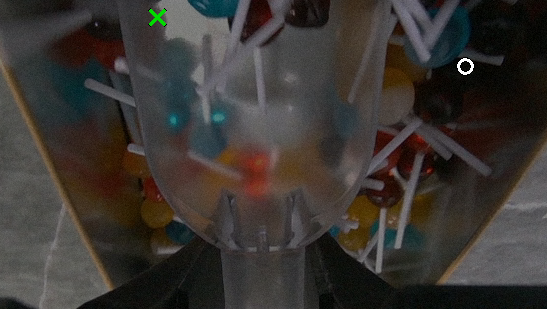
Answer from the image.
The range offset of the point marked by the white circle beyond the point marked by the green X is 0.024 m.
